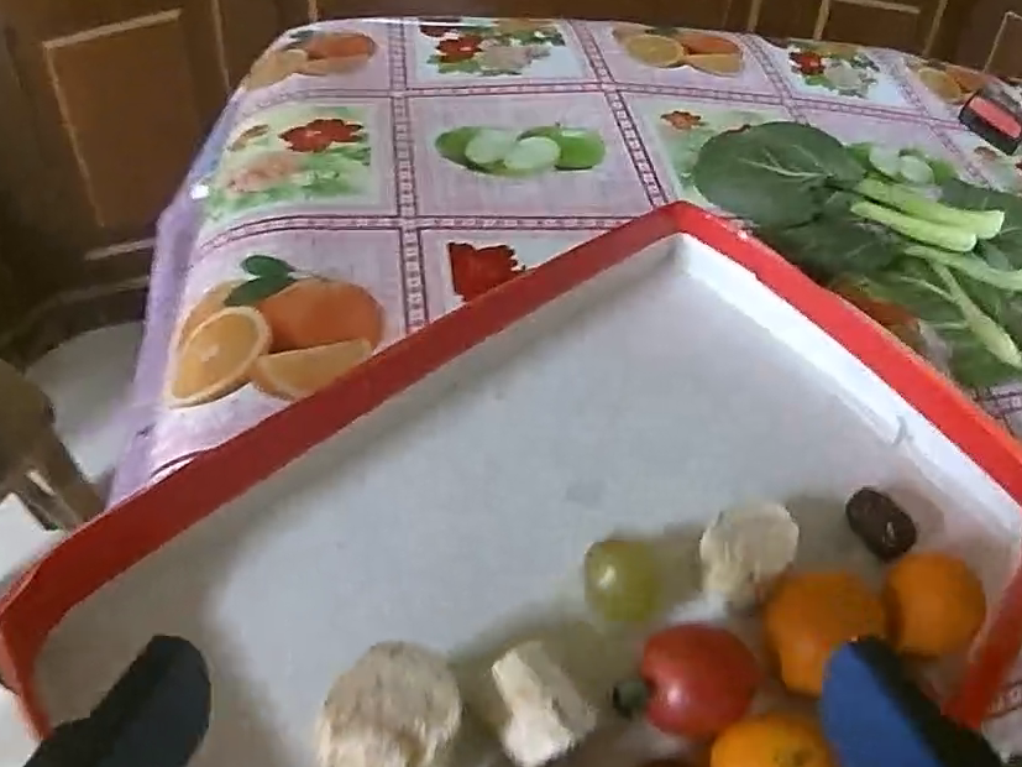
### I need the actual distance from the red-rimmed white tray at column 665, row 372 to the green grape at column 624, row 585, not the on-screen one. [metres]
approx. 0.100 m

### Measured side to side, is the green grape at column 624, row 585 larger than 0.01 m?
yes

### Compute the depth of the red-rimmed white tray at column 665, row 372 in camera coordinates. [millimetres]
approx. 278 mm

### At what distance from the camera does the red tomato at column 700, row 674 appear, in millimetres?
approx. 179 mm

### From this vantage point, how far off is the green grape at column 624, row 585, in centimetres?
approx. 20.5 cm

